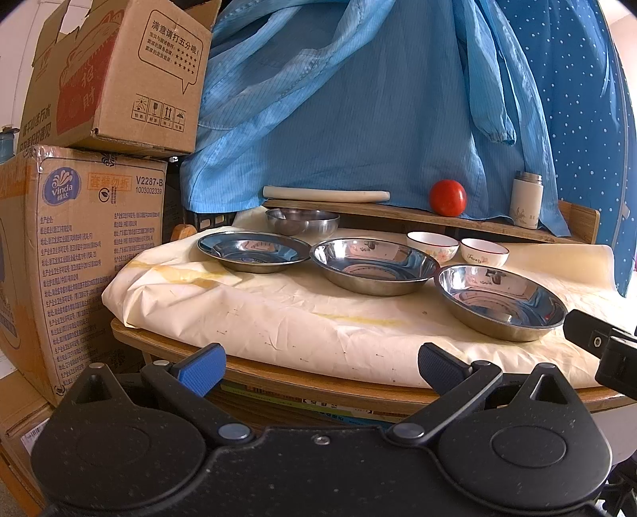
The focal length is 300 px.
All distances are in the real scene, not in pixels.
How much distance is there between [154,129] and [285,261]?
24.3 centimetres

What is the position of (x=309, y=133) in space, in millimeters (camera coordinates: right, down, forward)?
(-22, -261, 514)

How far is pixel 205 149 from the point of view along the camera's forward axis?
37.2 cm

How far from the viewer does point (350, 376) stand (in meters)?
0.193

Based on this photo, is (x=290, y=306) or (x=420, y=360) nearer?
(x=420, y=360)

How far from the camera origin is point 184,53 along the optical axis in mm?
267

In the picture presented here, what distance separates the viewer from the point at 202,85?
12.64 inches

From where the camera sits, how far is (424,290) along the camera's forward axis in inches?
13.26

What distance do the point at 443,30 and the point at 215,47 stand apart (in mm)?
411

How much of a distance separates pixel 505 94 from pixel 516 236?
0.934 ft

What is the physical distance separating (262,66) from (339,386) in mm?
456

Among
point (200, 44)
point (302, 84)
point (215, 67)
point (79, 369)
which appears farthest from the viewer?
point (302, 84)

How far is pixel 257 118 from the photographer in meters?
0.405

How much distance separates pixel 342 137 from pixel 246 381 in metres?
0.476

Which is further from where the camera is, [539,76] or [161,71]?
[539,76]

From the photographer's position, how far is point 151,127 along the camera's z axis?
0.259 m

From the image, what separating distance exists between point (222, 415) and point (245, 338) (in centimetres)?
14.6

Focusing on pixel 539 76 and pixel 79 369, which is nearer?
pixel 79 369

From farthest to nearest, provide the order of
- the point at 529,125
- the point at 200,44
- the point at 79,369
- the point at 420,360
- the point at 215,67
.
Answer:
the point at 529,125 > the point at 215,67 > the point at 200,44 > the point at 79,369 > the point at 420,360

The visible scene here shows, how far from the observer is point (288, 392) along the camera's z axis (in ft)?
0.632

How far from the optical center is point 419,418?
6.4 cm

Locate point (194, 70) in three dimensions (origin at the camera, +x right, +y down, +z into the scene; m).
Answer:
(-0.166, -0.264, 0.296)

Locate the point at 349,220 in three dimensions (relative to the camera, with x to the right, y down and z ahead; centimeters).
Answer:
(5.3, -9.8, 54.8)
